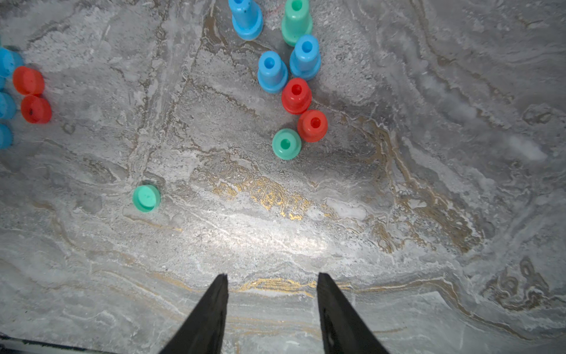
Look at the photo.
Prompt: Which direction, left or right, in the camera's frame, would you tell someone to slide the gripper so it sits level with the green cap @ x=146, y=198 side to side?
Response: left

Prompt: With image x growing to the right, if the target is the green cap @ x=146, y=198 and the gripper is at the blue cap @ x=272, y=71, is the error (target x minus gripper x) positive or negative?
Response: negative

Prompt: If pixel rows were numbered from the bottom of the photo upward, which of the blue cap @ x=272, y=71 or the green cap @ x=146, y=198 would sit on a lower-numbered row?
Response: the green cap

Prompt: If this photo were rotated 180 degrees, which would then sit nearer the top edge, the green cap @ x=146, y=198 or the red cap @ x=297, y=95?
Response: the green cap

